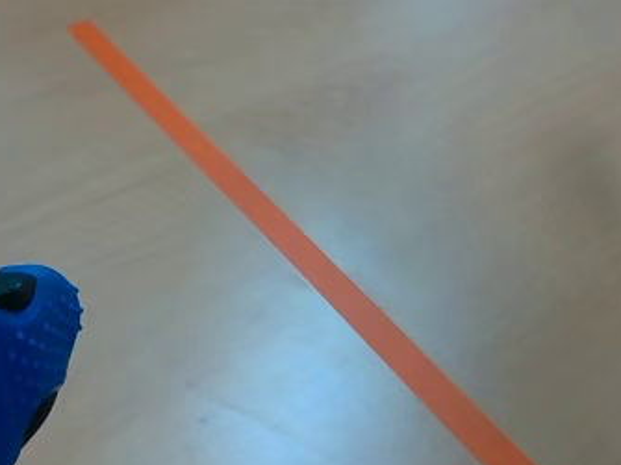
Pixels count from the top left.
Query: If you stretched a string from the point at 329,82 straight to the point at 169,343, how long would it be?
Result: The distance separating the point at 329,82 and the point at 169,343 is roughly 23.8 cm.
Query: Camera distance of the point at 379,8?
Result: Looking through the camera, the point at 379,8 is about 58.9 cm away.
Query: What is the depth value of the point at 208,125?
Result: Relative to the camera, the point at 208,125 sits at a depth of 48.9 cm.
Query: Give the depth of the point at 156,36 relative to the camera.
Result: The depth of the point at 156,36 is 55.6 cm.
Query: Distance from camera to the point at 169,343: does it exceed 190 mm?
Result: Yes
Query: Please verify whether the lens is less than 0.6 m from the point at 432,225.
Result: Yes
